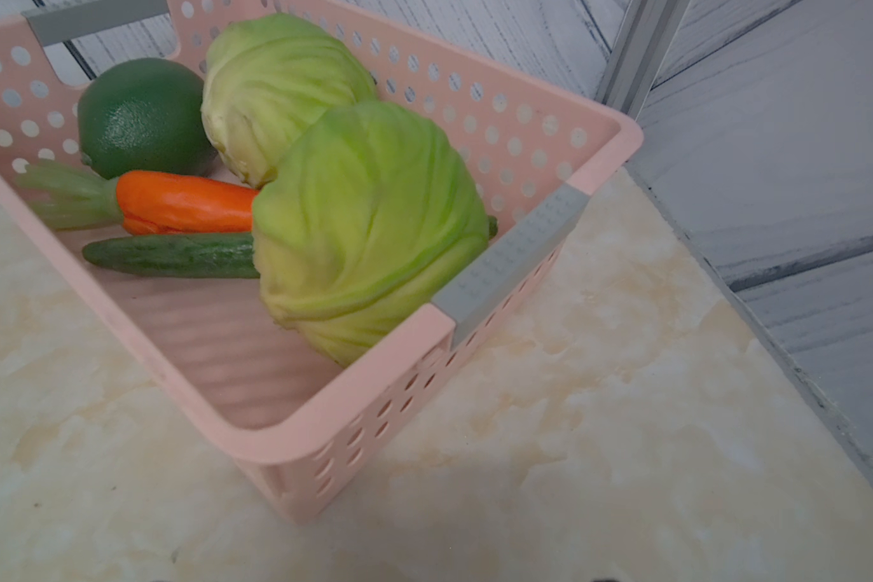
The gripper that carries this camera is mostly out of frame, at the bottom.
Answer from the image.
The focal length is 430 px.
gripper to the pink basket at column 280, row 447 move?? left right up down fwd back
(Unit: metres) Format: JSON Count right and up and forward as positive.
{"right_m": -0.022, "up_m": 0.027, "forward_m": 0.008}
